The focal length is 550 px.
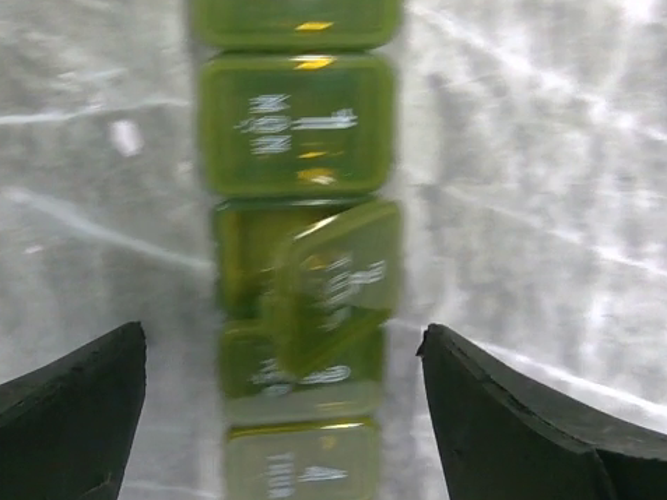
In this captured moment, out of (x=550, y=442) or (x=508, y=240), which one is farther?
(x=508, y=240)

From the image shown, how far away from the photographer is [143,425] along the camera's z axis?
157mm

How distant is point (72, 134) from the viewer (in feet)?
0.421

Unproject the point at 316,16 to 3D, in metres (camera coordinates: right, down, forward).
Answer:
(-0.003, -0.045, 0.106)

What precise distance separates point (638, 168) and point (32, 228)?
16.2 cm

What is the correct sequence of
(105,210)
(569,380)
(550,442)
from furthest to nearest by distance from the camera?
(569,380) → (105,210) → (550,442)

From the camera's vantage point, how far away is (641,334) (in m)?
0.175

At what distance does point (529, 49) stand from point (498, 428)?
9.5cm

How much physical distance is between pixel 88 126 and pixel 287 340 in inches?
2.85

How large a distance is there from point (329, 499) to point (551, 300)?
0.283 ft

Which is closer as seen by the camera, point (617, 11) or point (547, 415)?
point (547, 415)

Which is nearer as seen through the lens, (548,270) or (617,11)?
(617,11)

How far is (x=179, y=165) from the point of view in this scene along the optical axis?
0.443ft

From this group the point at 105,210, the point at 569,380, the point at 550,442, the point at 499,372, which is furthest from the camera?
the point at 569,380

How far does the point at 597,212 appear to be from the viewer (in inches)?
6.23

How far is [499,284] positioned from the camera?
16.1 cm

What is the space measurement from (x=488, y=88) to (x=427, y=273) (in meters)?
0.051

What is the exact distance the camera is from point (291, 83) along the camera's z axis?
0.110 metres

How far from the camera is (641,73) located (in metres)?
0.147

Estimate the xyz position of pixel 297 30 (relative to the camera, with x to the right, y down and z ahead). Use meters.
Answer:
(-0.007, -0.042, 0.107)

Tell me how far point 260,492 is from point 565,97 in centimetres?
13.0

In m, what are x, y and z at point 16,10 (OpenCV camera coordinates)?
(-0.070, -0.053, 0.118)

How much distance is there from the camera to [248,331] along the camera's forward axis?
0.126 meters
